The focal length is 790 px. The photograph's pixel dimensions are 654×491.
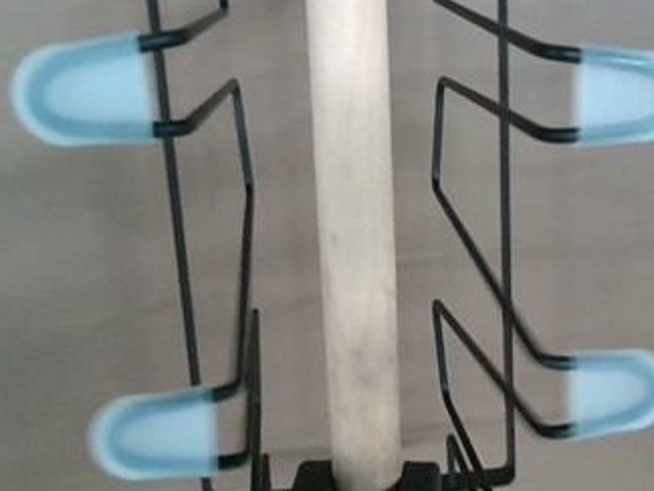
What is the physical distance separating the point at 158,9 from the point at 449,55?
132 mm

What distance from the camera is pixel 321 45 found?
129 millimetres

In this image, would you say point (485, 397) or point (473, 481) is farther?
point (485, 397)

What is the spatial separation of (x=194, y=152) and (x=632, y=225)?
21.7cm

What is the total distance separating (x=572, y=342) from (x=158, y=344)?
208 millimetres

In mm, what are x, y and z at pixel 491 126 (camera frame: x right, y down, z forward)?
(79, -57, 367)

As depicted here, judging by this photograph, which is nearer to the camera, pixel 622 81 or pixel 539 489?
pixel 622 81

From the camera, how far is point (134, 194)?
1.239 feet

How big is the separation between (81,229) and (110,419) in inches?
8.89

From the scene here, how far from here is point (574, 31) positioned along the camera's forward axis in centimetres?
35.5

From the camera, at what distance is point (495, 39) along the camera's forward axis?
0.357 meters

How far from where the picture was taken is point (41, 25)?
0.358 m

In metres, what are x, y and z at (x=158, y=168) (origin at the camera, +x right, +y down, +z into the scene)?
(-0.077, -0.036, 0.374)

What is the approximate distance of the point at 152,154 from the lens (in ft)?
1.222

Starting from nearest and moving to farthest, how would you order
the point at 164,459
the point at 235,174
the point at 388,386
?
the point at 388,386 < the point at 164,459 < the point at 235,174

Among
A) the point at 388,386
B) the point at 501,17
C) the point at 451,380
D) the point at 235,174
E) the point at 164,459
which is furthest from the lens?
the point at 451,380

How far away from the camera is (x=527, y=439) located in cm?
41.0

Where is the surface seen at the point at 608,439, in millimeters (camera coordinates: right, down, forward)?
(151, 104, 410)

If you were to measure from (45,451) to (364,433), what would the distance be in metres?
0.312

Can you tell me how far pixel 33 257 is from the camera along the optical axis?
38.6 centimetres

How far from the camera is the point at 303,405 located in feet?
1.330

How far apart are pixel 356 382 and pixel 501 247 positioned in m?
0.253

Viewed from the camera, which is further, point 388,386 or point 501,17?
point 501,17
